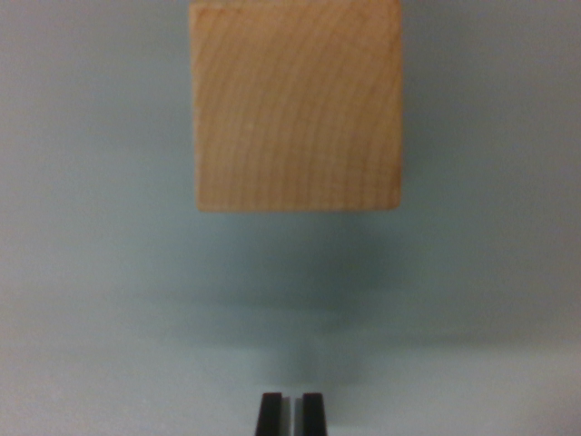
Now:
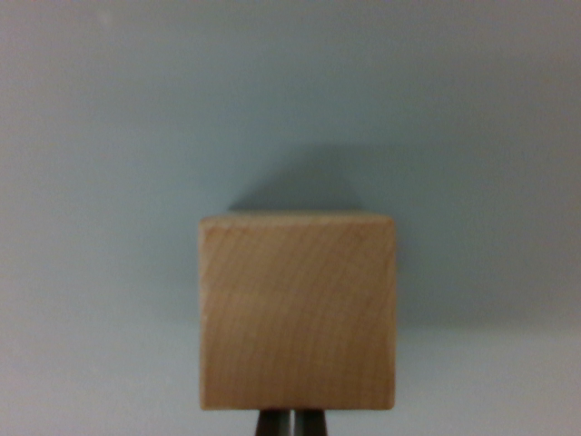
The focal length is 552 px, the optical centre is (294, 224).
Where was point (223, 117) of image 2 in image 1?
out of view
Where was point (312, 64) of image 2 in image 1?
out of view
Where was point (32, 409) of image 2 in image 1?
[13, 187]
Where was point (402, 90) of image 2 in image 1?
out of view
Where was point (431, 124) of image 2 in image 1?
out of view
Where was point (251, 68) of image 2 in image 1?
out of view
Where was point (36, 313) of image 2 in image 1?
[18, 84]
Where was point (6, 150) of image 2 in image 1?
out of view
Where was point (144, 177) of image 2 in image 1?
out of view
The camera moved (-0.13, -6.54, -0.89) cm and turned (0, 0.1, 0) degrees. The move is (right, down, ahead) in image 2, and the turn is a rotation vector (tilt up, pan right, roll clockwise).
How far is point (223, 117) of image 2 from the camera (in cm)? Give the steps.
Same point in image 1: out of view, so can't triangulate
Depth by eye ≈ 16.2 cm
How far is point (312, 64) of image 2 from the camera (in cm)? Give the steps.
Same point in image 1: out of view, so can't triangulate
Depth by eye ≈ 16.2 cm
